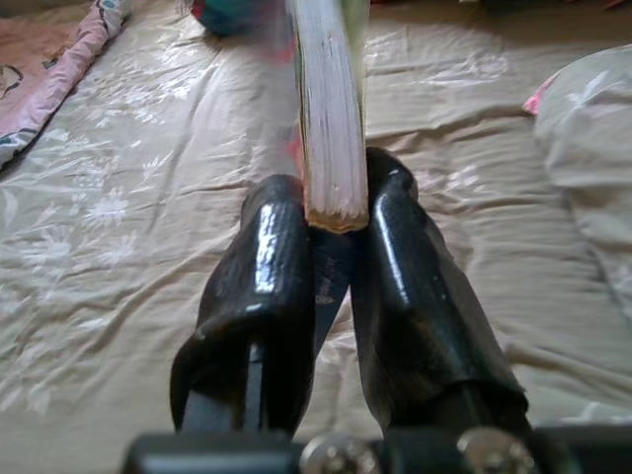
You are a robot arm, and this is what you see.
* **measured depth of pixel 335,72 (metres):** 0.07
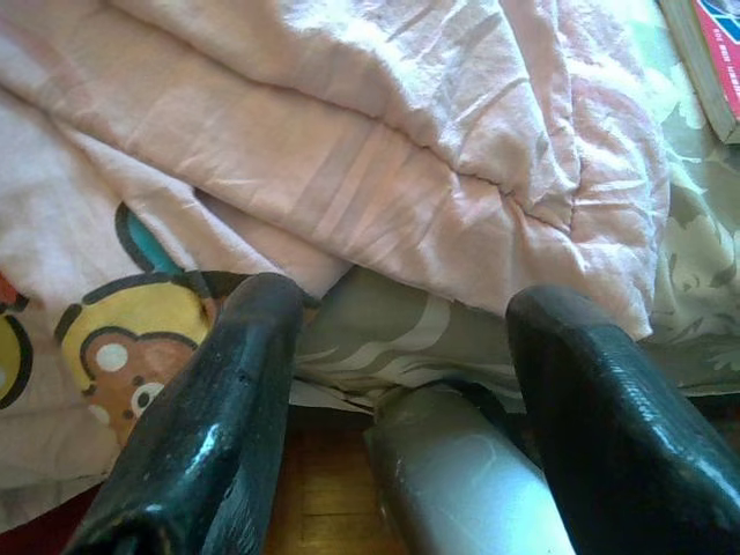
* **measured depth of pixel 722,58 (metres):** 0.22
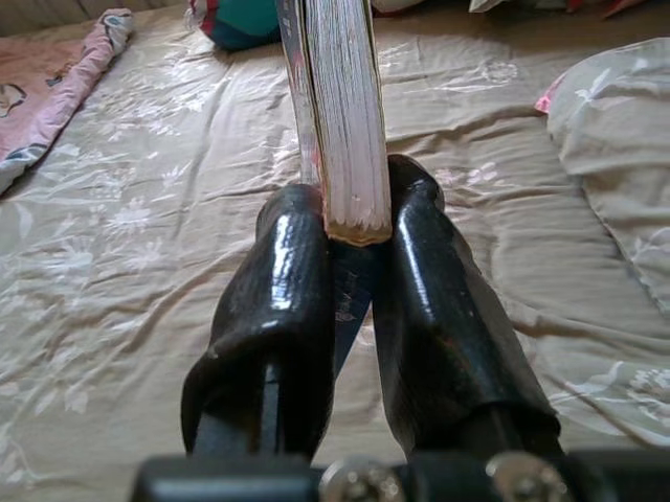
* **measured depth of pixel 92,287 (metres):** 0.58
